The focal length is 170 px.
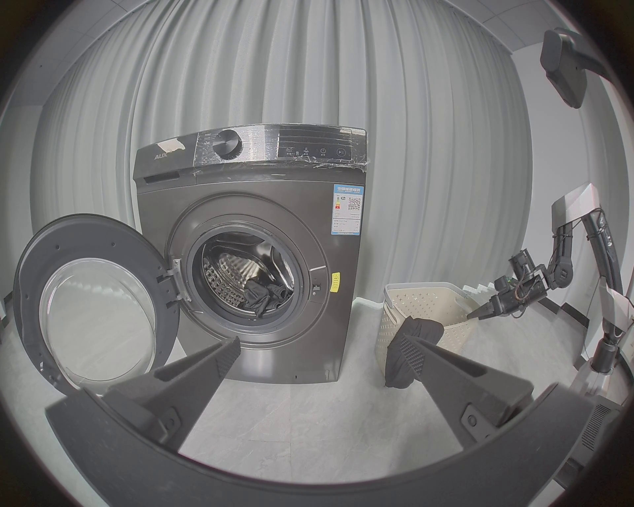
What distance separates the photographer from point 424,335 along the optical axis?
1.413ft

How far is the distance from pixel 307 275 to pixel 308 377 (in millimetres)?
430

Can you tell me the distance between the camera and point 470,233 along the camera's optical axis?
103.9cm

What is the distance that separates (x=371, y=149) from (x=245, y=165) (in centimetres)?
79.4

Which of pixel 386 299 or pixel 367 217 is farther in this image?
pixel 367 217

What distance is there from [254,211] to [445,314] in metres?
0.924

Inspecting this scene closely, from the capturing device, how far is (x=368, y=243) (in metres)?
1.043

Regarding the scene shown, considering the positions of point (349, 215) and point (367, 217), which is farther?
point (367, 217)

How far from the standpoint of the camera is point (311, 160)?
0.320 metres

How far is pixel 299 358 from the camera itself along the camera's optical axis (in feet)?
1.693

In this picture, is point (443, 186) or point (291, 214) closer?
point (291, 214)

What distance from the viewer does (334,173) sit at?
0.339 metres

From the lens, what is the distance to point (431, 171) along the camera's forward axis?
89.2cm

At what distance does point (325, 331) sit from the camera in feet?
1.580

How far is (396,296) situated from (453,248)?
78.9cm

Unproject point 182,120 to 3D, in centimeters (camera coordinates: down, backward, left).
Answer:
(-73.3, -63.6, 73.7)

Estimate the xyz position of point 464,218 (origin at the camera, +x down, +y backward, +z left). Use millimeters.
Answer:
(-251, -968, -1056)
